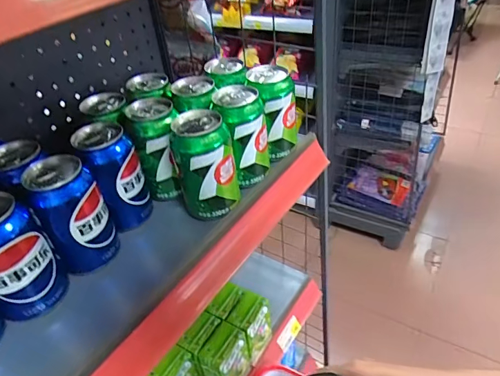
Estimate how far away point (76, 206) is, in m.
0.37
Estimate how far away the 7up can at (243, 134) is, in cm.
47.6
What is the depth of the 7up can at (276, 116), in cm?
51.8
